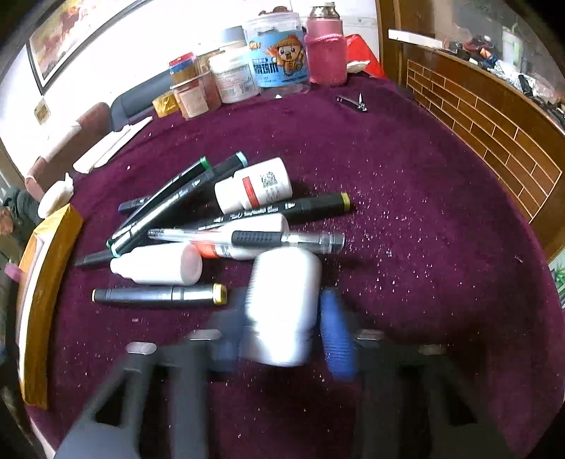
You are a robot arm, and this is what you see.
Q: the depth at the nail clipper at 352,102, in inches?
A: 10.2 in from the camera.
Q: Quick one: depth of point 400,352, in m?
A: That's 0.064 m.
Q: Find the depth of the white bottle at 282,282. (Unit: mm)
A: Maybe 105 mm.
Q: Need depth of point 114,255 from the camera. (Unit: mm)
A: It's about 149 mm away.
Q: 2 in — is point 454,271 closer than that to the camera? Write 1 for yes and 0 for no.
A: 0
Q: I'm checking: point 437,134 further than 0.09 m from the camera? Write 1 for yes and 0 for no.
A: 1
